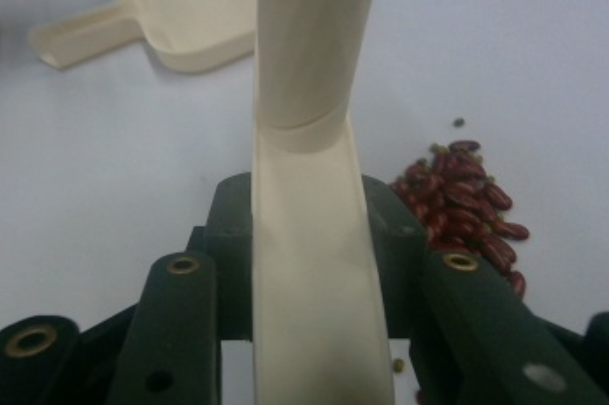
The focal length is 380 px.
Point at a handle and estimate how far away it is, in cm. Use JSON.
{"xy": [313, 263], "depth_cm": 8.0}
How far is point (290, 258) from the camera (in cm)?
8.1
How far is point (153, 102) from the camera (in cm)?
25.5
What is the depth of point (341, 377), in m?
0.068
